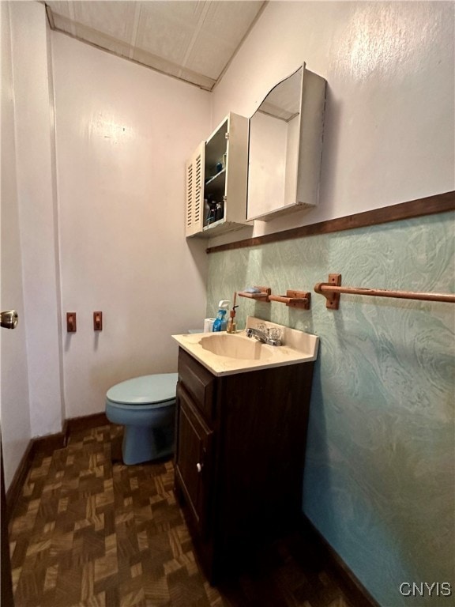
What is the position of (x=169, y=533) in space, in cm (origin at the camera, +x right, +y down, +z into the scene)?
(-25, 101, 107)

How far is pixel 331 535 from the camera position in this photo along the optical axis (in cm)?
97

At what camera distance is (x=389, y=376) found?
769 mm

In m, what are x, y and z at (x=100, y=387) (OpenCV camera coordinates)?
(-0.93, 0.62, 1.79)

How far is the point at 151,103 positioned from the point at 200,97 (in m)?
0.40

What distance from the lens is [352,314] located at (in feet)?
2.89

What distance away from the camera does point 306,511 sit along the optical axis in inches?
42.8

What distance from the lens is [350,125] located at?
34.9 inches

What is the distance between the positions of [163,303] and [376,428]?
1.56 m

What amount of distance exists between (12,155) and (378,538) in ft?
7.54

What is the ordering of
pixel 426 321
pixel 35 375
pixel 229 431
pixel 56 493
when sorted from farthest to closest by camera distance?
pixel 35 375
pixel 56 493
pixel 229 431
pixel 426 321

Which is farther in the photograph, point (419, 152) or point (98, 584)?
point (98, 584)

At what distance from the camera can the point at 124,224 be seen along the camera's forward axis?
1.74m

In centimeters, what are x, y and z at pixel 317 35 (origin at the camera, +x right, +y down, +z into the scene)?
(37, -112, 101)

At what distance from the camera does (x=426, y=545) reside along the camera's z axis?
690 millimetres

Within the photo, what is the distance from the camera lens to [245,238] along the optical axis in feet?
4.98

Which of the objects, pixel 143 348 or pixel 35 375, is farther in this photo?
pixel 143 348

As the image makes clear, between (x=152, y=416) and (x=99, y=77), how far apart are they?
7.05 ft

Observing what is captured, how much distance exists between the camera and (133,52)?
1.59m

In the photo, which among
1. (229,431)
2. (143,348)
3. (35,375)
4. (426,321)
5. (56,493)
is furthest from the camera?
(143,348)

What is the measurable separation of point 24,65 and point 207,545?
2.46 m

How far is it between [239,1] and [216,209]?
103 centimetres
